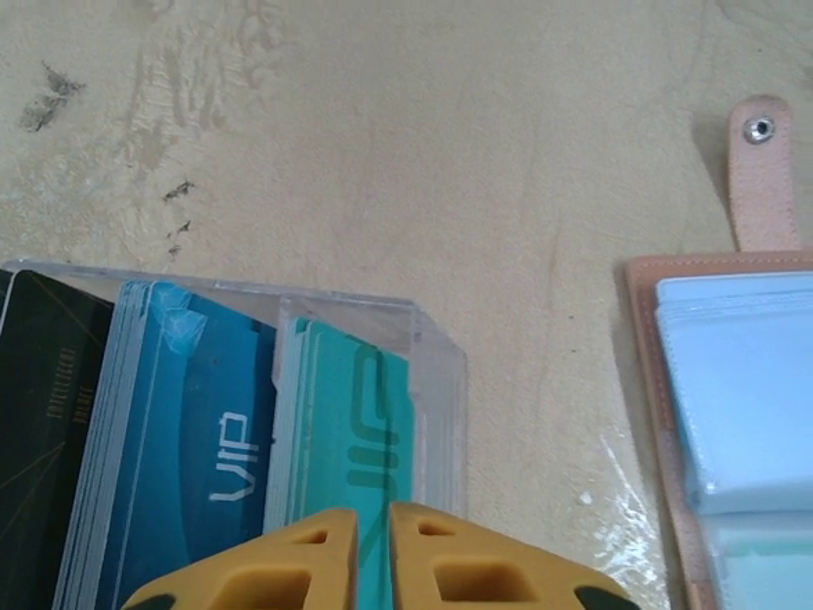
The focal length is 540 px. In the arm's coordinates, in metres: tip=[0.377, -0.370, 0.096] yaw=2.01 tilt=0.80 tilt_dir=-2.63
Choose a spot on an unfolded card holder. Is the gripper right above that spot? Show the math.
Unfolded card holder: at (723, 402)
Spot straight below the gripper: (380, 524)
Error right in the picture ≈ 0.101 m
Error up in the picture ≈ 0.034 m
Picture right, in the arm's axes = (cos(yaw), sin(yaw)) = (cos(2.01), sin(2.01)) = (-0.425, 0.905)
Picture up, in the arm's axes = (-sin(yaw), cos(yaw)) = (-0.905, -0.425)
Move = error right × picture right + error up × picture up = 0.101 × (-0.425, 0.905) + 0.034 × (-0.905, -0.425) = (-0.074, 0.077) m
New position = tip + move = (0.377, -0.370) + (-0.074, 0.077) = (0.303, -0.293) m
Length of the move = √((-0.074)² + 0.077²) = 0.107 m
Lined up (within 0.02 m)? 0.107 ≥ 0.02, so no
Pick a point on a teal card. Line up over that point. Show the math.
Teal card: at (341, 417)
Spot straight below the gripper: (380, 524)
Error right in the picture ≈ -0.010 m
Error up in the picture ≈ 0.024 m
Picture right, in the arm's axes = (cos(yaw), sin(yaw)) = (cos(2.01), sin(2.01)) = (-0.425, 0.905)
Picture up, in the arm's axes = (-sin(yaw), cos(yaw)) = (-0.905, -0.425)
Move = error right × picture right + error up × picture up = -0.010 × (-0.425, 0.905) + 0.024 × (-0.905, -0.425) = (-0.017, -0.019) m
New position = tip + move = (0.377, -0.370) + (-0.017, -0.019) = (0.360, -0.389) m
Length of the move = √((-0.017)² + (-0.019)²) = 0.025 m
Already lined up (within 0.02 m)? 0.025 ≥ 0.02, so no
